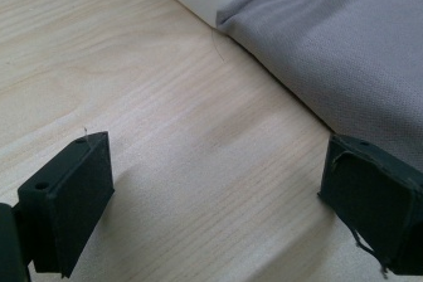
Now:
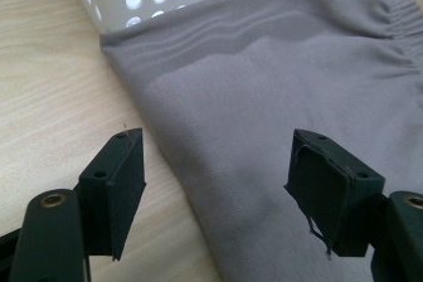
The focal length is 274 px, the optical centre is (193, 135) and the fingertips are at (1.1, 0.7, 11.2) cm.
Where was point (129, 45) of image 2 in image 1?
[254, 6]
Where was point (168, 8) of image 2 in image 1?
out of view
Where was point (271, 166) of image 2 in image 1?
out of view
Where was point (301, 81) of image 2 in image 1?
out of view
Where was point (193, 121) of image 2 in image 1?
[385, 72]
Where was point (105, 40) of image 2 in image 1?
[223, 14]
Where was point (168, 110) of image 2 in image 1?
[340, 66]
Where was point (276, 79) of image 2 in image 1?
out of view
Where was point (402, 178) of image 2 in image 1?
out of view
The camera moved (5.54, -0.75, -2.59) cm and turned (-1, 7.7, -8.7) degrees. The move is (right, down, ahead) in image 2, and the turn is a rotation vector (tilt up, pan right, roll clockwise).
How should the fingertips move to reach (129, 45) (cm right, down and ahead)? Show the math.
Match in image 1: (254, 6)
Lens distortion: small
Without the rotation = (254, 6) rotated by (1, -7.7, 8.7) degrees = (235, 11)
Disparity in x = 235 - 129 = 106 px
Pixels from centre = 235 - 193 = 42 px
Depth = (focal length × move right - pixels from centre × move ahead) / disparity = (274 × 5.54 - 42 × (-2.59)) / 106 = (1517.96 - (-108.78)) / 106 = 1626.74 / 106 = 15.3 cm
Right of the camera = (x - centre x) × depth / focal length = (129 - 193) × 15.3 / 274 = -3.6 cm
Down from the camera = (y - centre y) × depth / focal length = (45 - 135) × 15.3 / 274 = -5.0 cm
From the fingertips = (right, down, depth) - fingertips = (-3.6, -5.0, 15.3) - (1.1, 0.7, 11.2) = (-4.7, -5.7, 4.1) cm
Between the fingers? no
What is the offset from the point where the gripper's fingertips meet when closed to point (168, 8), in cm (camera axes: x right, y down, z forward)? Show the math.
Match in image 1: out of view, so can't triangulate
Estimated depth ≈ 15.3 cm
Right of the camera ≈ -1.5 cm
Down from the camera ≈ -7.2 cm
From the fingertips = (right, down, depth) - fingertips = (-1.5, -7.2, 15.3) - (1.1, 0.7, 11.2) = (-2.6, -7.9, 4.1) cm
Between the fingers? no
